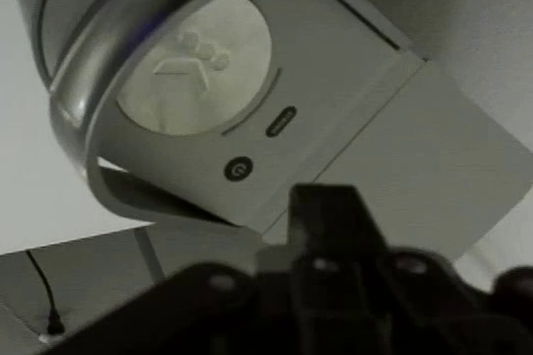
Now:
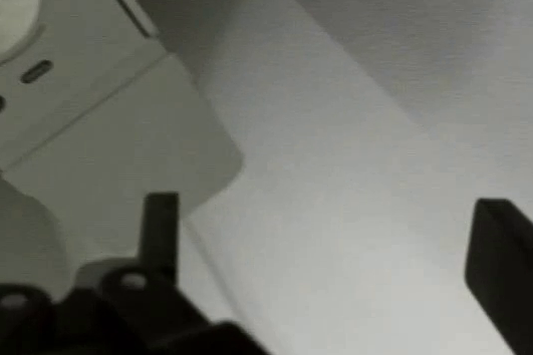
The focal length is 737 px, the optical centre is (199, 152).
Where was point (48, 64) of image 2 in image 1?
[292, 110]
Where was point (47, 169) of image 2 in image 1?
hidden
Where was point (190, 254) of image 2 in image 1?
[462, 265]
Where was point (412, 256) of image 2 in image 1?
out of view
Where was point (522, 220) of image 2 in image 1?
on the gripper
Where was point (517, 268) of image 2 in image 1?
on the gripper
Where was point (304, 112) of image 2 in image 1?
out of view
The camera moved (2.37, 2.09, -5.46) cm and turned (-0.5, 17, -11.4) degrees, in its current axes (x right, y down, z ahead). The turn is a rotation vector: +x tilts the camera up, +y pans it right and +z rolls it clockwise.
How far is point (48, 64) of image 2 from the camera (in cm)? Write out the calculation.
Same point in image 1: (292, 110)
Lens distortion: small
Without the rotation = (292, 110) rotated by (0.5, -17, 11.4) degrees = (80, 101)
Disparity in y = 101 - 64 = 37 px
Pixels from centre = 101 - 152 = -51 px
Depth = (focal length * move down - pixels from centre * move ahead) / disparity = (737 * 2.09 - (-51) * (-5.46)) / 37 = (1540.33 - 278.46) / 37 = 1261.87 / 37 = 34.1 cm
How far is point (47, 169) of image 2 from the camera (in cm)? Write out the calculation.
Same point in image 1: hidden, so can't triangulate
Depth: about 39.3 cm
